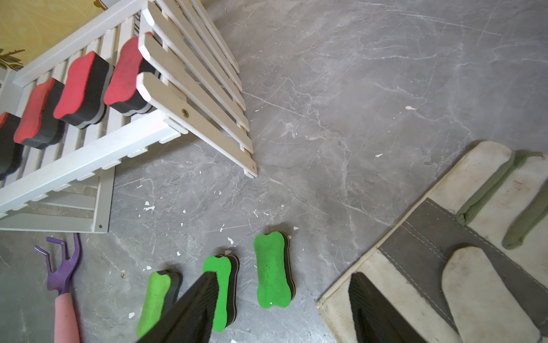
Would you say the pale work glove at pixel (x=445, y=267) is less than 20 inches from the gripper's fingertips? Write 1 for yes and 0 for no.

1

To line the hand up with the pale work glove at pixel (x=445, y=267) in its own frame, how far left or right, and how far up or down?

6.0 inches right, 2.6 inches down

